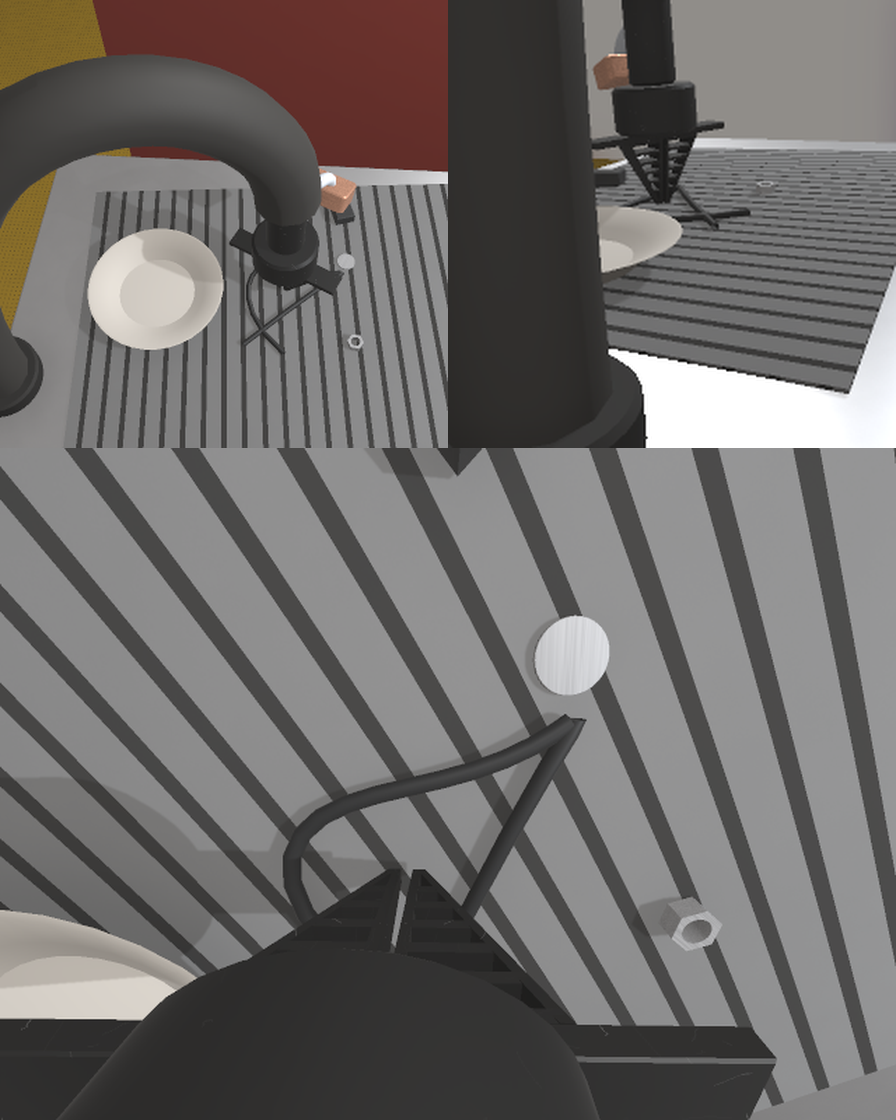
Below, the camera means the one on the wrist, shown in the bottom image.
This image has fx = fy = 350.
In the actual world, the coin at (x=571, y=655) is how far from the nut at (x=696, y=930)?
approx. 11.5 cm
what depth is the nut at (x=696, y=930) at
approx. 13.3 cm
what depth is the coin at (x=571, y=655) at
approx. 10.1 cm
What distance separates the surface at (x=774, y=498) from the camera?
approx. 9.1 cm
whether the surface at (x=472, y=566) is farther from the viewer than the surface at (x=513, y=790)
no
